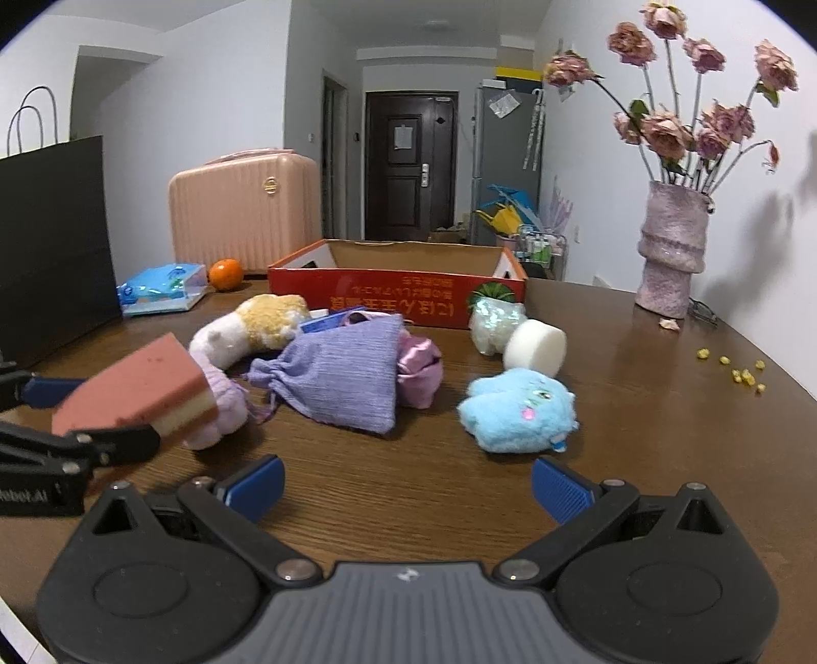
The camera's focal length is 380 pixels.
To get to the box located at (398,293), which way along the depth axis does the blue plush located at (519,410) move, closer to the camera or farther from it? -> farther
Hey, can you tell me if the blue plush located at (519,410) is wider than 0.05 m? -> yes
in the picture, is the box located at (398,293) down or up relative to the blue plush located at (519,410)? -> up
